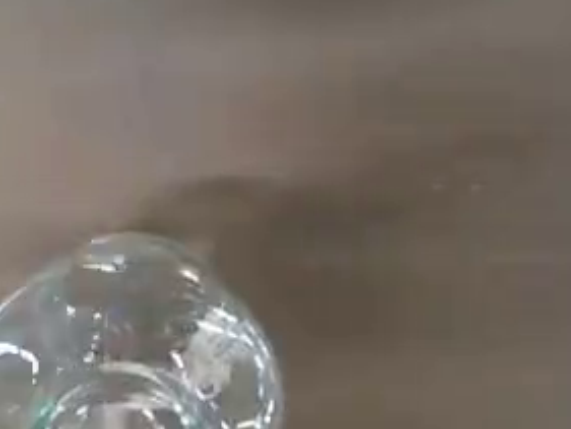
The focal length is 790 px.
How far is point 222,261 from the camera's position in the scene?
26.2cm

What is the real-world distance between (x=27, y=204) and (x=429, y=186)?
130mm

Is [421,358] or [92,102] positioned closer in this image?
[92,102]

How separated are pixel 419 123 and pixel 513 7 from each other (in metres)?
0.039

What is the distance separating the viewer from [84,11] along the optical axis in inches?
9.12

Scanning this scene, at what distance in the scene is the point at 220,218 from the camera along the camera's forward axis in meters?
0.256

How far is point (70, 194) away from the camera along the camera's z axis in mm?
255

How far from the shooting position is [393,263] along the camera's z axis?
0.855 ft

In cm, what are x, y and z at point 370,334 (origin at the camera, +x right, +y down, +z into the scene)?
(2.8, 4.1, 27.1)

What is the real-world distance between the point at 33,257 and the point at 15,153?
0.124 ft

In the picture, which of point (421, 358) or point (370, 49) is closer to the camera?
point (370, 49)

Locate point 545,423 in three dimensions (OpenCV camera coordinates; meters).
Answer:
(0.088, 0.072, 0.282)

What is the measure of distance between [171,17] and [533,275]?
13.8 centimetres

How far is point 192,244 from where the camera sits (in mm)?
260

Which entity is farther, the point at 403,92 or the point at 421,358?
the point at 421,358

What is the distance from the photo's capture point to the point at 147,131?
24.6 centimetres

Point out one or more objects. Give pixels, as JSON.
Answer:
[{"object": "small clear glass burner", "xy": [118, 356]}]

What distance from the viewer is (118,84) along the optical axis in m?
0.240
